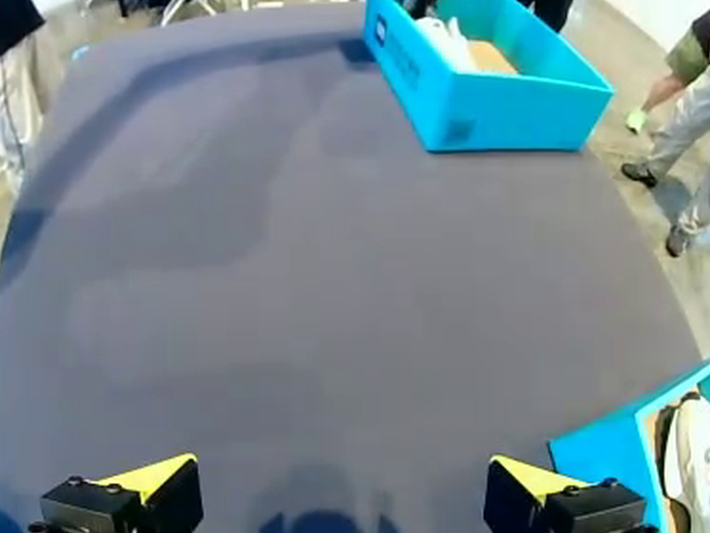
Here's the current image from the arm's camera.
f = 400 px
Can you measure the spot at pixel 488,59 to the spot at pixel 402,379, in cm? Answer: ~68.3 centimetres
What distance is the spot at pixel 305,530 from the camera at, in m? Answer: ~0.300 metres
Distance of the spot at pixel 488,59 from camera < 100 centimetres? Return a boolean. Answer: True
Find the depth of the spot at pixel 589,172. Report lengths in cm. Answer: ~58.6 centimetres
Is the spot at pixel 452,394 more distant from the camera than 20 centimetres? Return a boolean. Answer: True
